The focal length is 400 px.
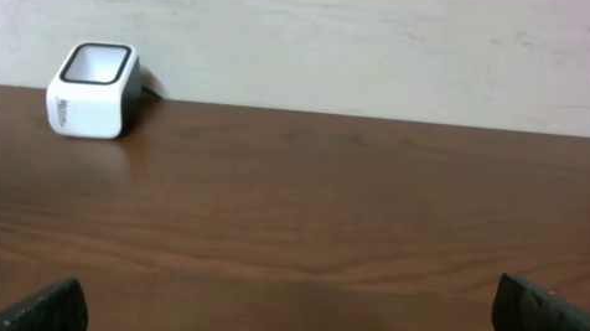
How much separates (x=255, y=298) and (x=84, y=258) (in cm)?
14.1

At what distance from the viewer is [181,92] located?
59.0cm

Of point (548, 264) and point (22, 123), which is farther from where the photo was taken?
point (22, 123)

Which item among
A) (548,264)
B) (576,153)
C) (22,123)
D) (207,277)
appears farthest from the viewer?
(576,153)

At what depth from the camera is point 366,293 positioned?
312mm

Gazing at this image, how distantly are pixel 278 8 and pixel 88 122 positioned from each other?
279mm

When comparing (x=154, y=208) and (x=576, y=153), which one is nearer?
(x=154, y=208)

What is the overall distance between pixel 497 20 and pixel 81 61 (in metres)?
0.540

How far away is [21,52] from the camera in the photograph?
0.565 m

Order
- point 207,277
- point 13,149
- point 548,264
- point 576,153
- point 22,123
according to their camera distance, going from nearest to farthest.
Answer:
point 207,277, point 548,264, point 13,149, point 22,123, point 576,153

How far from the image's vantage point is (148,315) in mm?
275

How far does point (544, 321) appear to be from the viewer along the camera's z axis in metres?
0.079

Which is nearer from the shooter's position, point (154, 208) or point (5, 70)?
point (154, 208)

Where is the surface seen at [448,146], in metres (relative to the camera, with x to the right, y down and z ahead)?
(0.204, -0.025, 0.541)

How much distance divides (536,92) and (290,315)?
0.507 m

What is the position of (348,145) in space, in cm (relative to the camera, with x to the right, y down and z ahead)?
(6.9, -2.5, 51.9)

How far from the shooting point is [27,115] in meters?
0.507

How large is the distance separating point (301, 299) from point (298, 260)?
0.040 metres

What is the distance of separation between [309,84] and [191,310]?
38.5cm

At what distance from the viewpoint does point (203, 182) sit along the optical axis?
41.7cm

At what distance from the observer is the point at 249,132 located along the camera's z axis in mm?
527

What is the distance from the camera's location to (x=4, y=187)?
0.379 metres

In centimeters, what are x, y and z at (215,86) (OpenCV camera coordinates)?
(-11.7, -11.6, 58.5)
